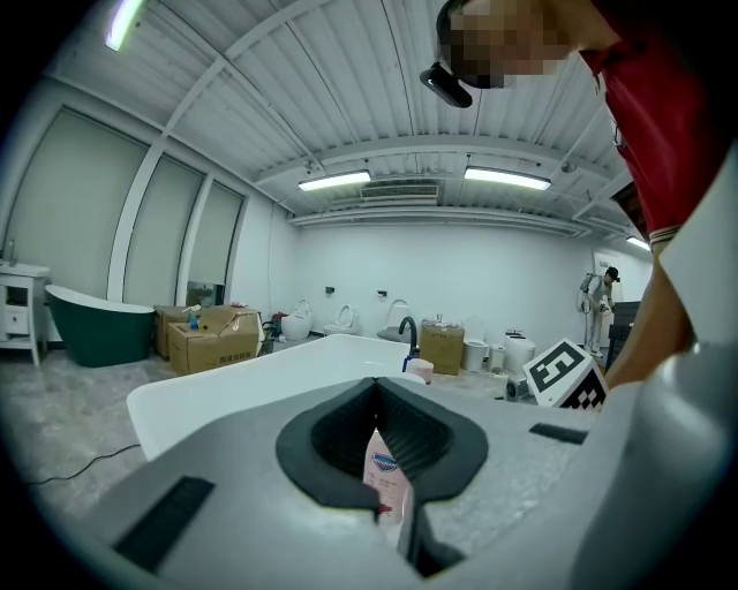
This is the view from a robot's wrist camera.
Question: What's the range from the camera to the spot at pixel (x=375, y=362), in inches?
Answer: 54.7 in

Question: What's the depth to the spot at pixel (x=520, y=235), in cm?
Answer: 268.5 cm

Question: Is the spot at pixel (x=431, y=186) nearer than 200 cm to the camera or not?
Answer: no

